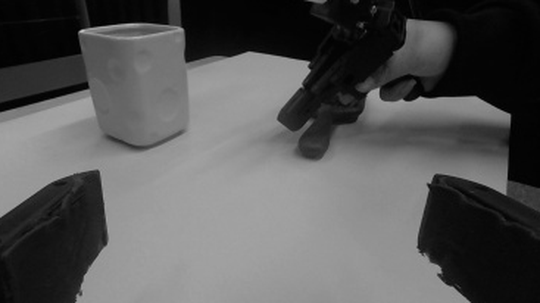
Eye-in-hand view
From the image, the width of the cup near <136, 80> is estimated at 3.8 inches.
